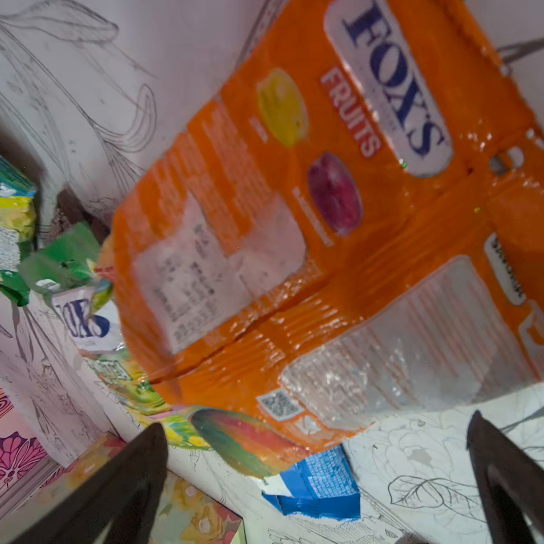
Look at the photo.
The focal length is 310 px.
How far is it, along the gripper's heading, from the fingertips to the packet at pixel 362,261 in centimetres?
0.8 cm
If I want the fingers aimed exactly at the packet at pixel 362,261, how do I shift them without going forward in centimetres?
Right by 1.3 cm; up by 5.3 cm
